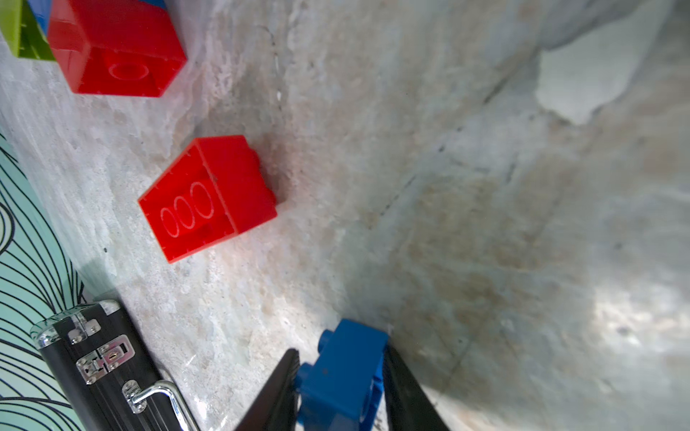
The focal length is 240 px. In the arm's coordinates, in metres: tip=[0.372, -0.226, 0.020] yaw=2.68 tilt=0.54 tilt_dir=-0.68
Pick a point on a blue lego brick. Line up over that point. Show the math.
Blue lego brick: pixel (339, 385)
Where the gripper would land: (340, 356)
Error right in the image ≈ 0.008 m
Error up in the image ≈ 0.007 m, ignoring height (the point only appears below the landing spot because of the viewpoint)
Image right, in the arm's axes = (cos(yaw), sin(yaw)) = (cos(2.68), sin(2.68)) = (-0.895, 0.445)
Image up, in the arm's axes = (-sin(yaw), cos(yaw)) = (-0.445, -0.895)
Move = error right × image right + error up × image up = 0.008 × (-0.895, 0.445) + 0.007 × (-0.445, -0.895) = (-0.010, -0.003) m
New position = tip + move = (0.372, -0.226) + (-0.010, -0.003) = (0.362, -0.229) m
Distance to move = √((-0.010)² + (-0.003)²) = 0.010 m
Lined up before moving (within 0.02 m)? 0.010 < 0.02, so yes
